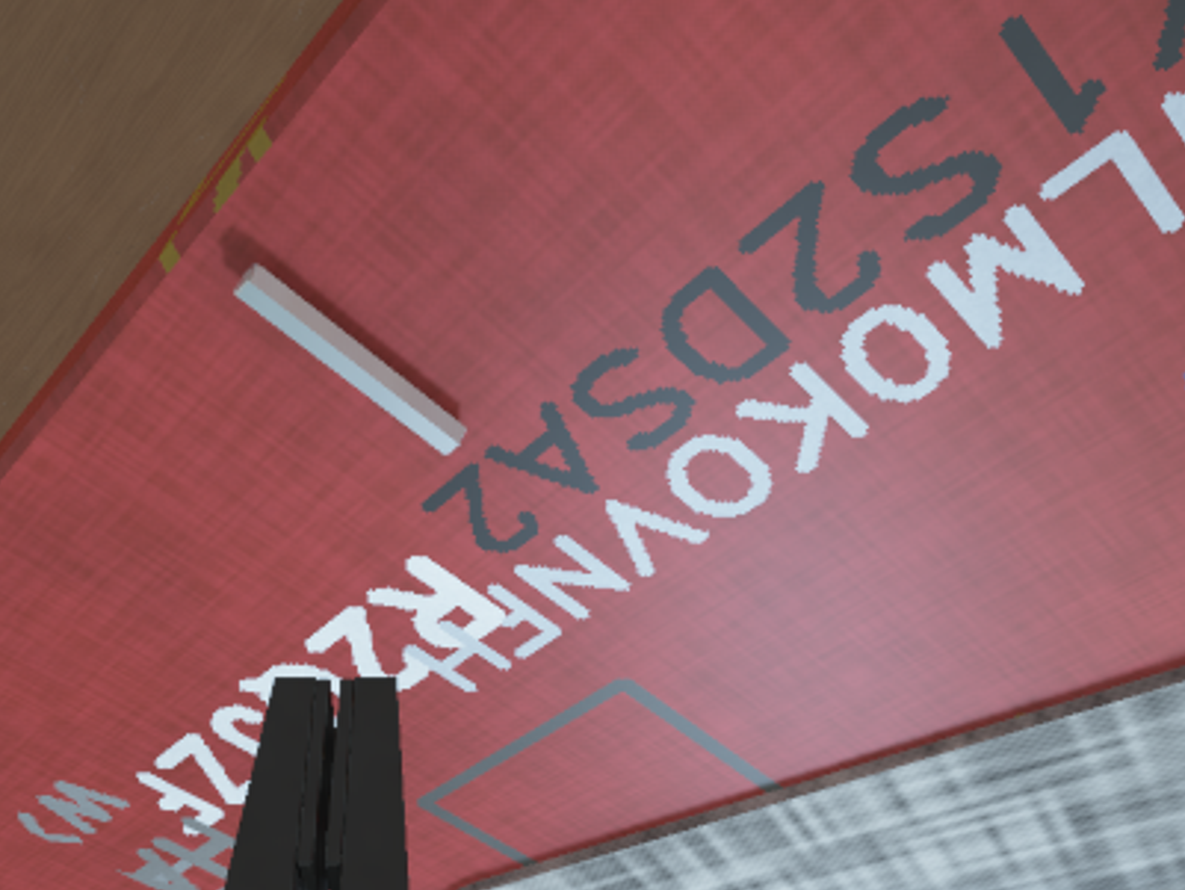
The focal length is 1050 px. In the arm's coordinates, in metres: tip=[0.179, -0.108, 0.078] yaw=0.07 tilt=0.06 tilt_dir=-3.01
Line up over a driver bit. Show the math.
Driver bit: pixel (350, 359)
Going straight down, the gripper lands at: (392, 392)
Gap right in the picture ≈ -0.006 m
Gap up in the picture ≈ 0.005 m
Picture right, in the arm's axes = (cos(yaw), sin(yaw)) = (cos(0.07), sin(0.07)) = (0.998, 0.070)
Picture up, in the arm's axes = (-sin(yaw), cos(yaw)) = (-0.070, 0.998)
Move = gap right × picture right + gap up × picture up = -0.006 × (0.998, 0.070) + 0.005 × (-0.070, 0.998) = (-0.006, 0.005) m
Target = tip + move = (0.179, -0.108) + (-0.006, 0.005) = (0.173, -0.103) m
Length of the move = √((-0.006)² + 0.005²) = 0.008 m
Lined up before moving (within 0.02 m)? 0.008 < 0.02, so yes
